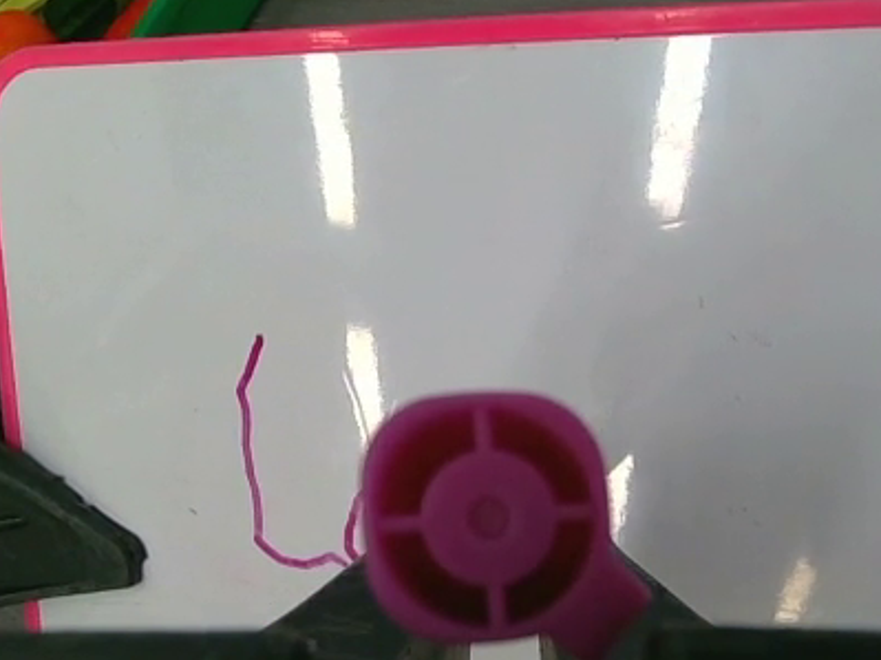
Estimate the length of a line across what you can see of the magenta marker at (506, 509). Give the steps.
Physical span ≈ 1.8 cm
Opposite edges: (506, 394), (506, 636)
Span in pixels = 636 − 394 = 242 px
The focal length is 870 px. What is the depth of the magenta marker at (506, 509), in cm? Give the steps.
Depth = focal length × physical span ÷ span in pixels = 870 × 1.8 ÷ 242 = 6.5 cm
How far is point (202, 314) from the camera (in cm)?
22.7
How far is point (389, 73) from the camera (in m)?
0.196
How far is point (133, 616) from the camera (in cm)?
25.5
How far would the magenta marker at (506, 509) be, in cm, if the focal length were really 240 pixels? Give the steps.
Depth = focal length × physical span ÷ span in pixels = 240 × 1.8 ÷ 242 = 1.8 cm
